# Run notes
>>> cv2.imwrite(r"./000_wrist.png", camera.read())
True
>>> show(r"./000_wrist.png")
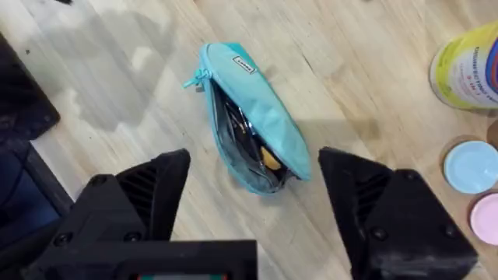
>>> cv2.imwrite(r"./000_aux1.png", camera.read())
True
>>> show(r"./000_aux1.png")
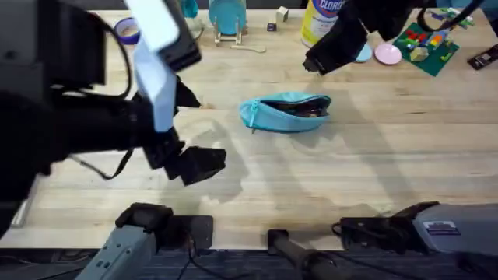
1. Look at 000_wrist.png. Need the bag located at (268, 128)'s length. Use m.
~0.230 meters
